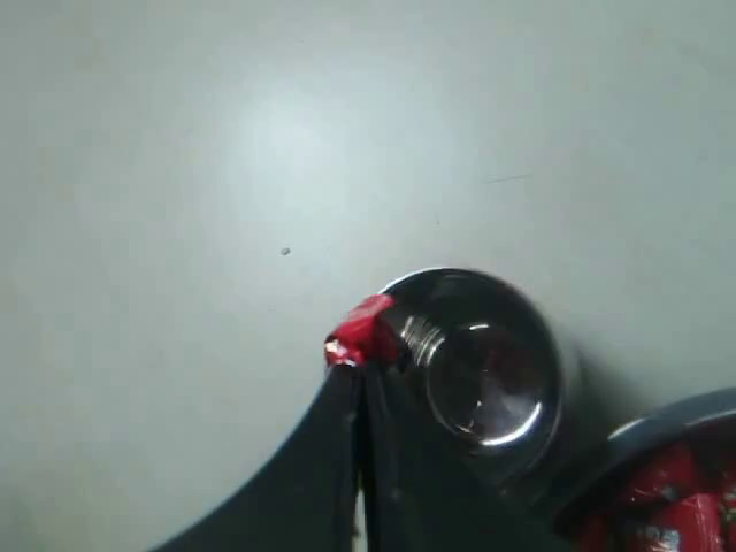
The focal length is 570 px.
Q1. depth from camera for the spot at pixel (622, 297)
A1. 22.4 cm

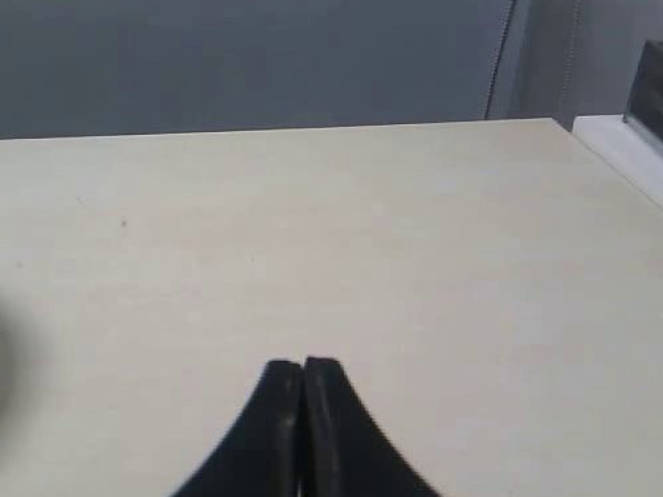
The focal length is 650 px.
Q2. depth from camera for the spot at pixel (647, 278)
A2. 48.0 cm

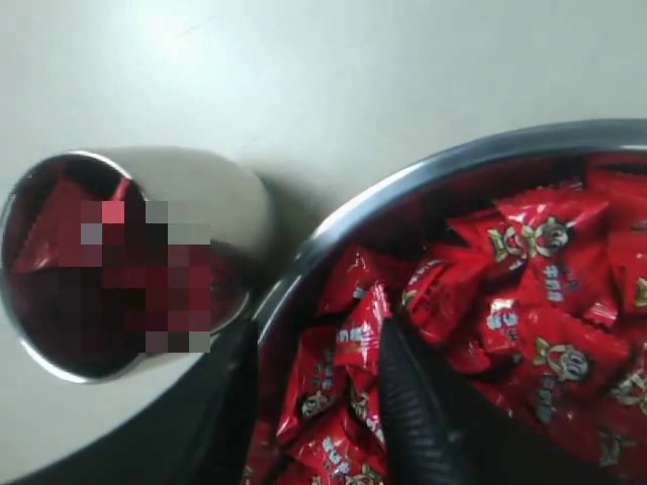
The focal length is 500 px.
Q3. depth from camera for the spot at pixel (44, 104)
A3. 24.9 cm

